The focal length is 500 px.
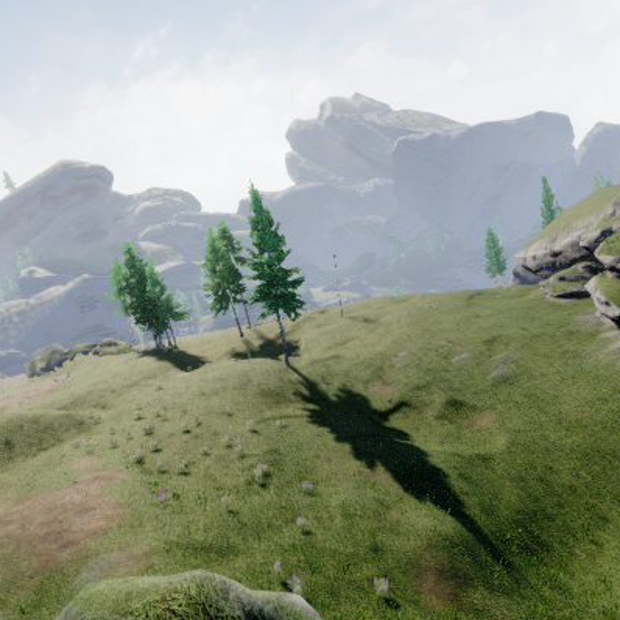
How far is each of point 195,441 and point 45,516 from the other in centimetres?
1002

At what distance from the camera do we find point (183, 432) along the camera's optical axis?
3175 centimetres

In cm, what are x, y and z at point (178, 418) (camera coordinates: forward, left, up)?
(3423, 938, -769)

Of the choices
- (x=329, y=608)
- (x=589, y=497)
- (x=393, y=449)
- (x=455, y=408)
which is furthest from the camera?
(x=455, y=408)

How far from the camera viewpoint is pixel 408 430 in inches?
1289

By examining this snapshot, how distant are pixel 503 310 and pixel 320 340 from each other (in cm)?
1725

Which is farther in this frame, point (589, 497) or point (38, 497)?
point (589, 497)

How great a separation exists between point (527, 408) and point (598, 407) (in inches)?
147

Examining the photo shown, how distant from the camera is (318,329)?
5567 centimetres

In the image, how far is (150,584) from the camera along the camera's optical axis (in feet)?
11.9

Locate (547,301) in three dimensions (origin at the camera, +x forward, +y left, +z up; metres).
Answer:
(45.95, -20.55, 0.63)

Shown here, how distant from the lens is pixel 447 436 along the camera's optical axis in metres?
31.5

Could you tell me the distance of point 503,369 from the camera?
36.7 meters

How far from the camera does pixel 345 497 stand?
25.0 m

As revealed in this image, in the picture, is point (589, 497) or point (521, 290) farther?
point (521, 290)

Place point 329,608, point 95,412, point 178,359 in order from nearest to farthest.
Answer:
point 329,608 < point 95,412 < point 178,359

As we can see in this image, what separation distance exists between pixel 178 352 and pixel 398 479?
31.8 meters

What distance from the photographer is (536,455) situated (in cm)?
2870

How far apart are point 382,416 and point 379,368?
255 inches

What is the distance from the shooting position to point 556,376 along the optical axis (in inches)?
1342

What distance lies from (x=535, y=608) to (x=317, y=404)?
62.2 ft

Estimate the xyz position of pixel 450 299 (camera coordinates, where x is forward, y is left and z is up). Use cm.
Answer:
(5314, -1425, 91)
